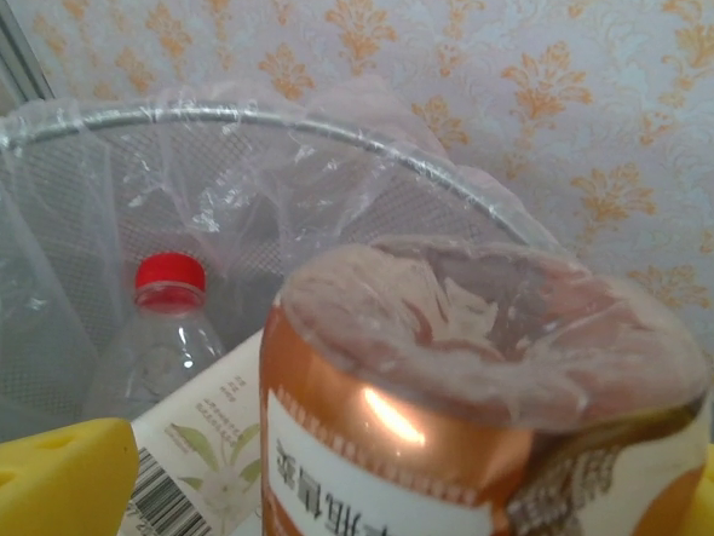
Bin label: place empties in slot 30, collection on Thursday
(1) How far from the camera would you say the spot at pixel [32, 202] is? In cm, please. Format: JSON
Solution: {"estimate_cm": 16.7}
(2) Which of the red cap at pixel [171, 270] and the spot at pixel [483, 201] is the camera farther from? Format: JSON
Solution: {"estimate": "red cap at pixel [171, 270]"}
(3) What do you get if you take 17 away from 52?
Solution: 35
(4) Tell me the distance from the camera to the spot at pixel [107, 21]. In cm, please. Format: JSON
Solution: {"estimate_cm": 49.1}
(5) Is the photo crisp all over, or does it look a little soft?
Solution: It looks a little soft and hazy, with fine details blurred.
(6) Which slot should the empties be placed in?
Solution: Slot 30
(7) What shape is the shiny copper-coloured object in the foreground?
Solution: Roughly cylindrical
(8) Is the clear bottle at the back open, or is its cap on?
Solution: Its cap is on
